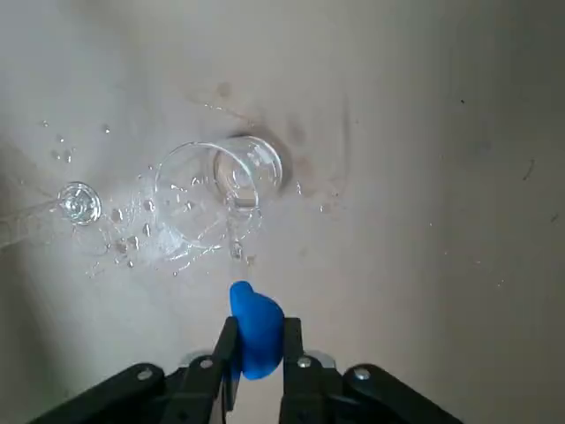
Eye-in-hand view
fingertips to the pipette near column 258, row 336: 0.8 in
